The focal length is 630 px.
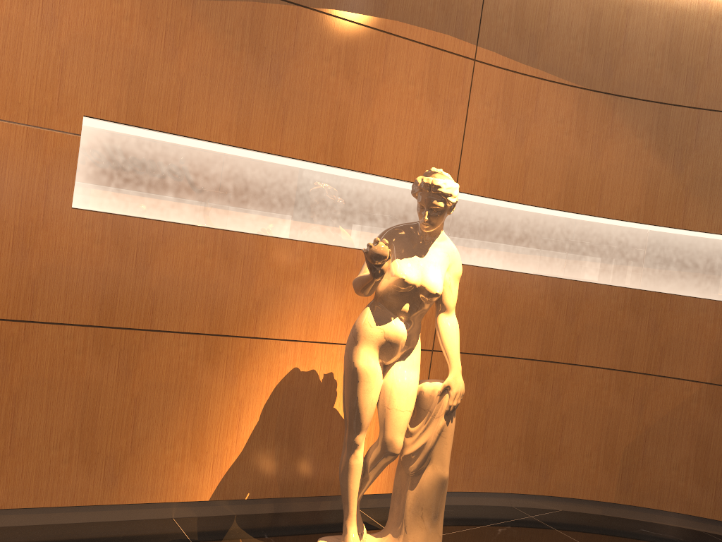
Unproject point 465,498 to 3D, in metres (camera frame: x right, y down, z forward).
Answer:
(0.64, 1.38, 3.81)

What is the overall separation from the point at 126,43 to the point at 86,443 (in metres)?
1.81

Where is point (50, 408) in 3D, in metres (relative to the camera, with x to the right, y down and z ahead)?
(-1.38, 0.61, 2.78)

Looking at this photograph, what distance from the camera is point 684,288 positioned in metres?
3.87

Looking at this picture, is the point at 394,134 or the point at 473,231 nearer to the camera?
the point at 394,134

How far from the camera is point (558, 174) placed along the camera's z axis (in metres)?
3.77

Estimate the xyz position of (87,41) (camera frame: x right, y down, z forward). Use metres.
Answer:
(-1.19, -0.99, 2.71)

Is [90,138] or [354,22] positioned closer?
[90,138]

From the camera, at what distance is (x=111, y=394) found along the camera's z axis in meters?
2.88

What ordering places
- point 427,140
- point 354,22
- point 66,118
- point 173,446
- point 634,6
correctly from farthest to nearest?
point 634,6 > point 427,140 > point 354,22 > point 173,446 > point 66,118

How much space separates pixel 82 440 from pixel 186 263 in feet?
3.03

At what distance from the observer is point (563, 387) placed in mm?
3852

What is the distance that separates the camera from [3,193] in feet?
8.63

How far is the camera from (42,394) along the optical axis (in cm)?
276

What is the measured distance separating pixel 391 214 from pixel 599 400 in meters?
1.79

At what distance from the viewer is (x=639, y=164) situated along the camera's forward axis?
12.6 feet

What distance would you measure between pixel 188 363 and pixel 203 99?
1.26 m

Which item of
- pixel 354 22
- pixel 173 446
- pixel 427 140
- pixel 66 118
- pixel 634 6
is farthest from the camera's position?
pixel 634 6

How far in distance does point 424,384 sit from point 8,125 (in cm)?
211

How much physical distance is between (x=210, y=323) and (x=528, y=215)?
1960mm

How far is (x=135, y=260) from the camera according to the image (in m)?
2.87

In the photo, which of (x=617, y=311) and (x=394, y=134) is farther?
(x=617, y=311)

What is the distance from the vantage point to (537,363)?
3.81m
